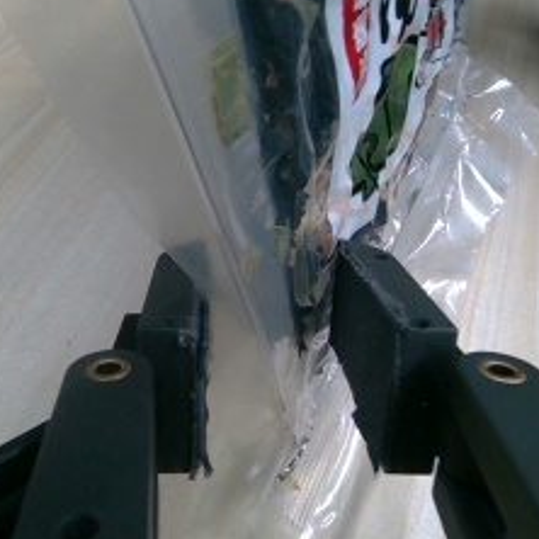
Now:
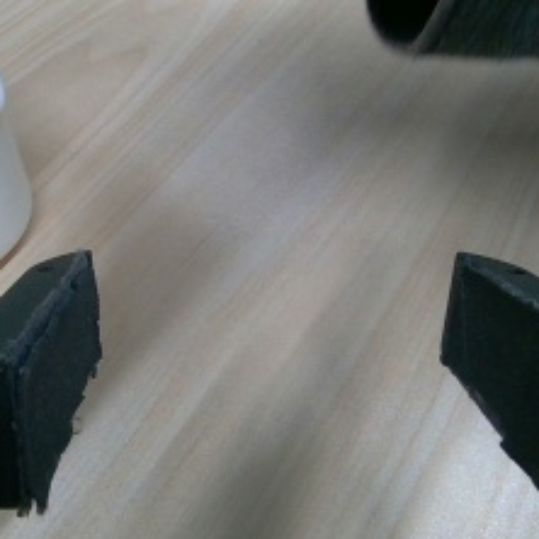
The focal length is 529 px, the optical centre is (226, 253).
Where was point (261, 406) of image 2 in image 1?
out of view
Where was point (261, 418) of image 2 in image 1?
out of view
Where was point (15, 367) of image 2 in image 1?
on the gripper
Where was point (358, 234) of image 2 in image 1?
out of view
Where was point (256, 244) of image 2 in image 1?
out of view
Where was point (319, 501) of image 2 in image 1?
out of view
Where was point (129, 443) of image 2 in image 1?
out of view
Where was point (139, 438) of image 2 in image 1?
out of view
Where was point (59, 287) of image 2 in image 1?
on the gripper
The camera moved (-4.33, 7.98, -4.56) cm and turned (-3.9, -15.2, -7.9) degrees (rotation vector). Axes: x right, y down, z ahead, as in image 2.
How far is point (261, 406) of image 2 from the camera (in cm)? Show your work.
Match in image 1: out of view, so can't triangulate
Depth ≈ 14.4 cm
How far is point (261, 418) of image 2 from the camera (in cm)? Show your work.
Match in image 1: out of view, so can't triangulate
Depth ≈ 14.3 cm
